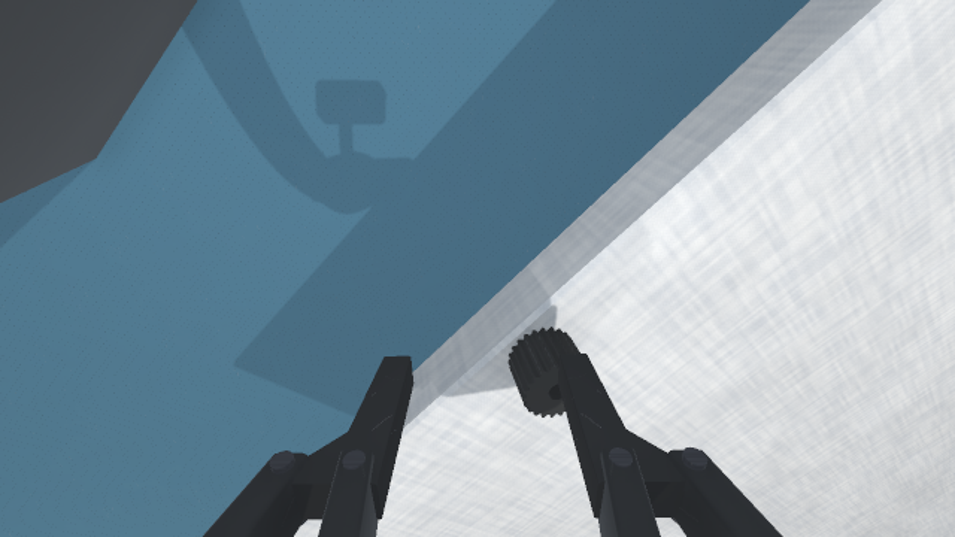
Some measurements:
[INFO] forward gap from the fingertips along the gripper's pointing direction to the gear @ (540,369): 0.7 in
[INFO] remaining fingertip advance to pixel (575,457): 2.2 in
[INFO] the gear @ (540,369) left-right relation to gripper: right
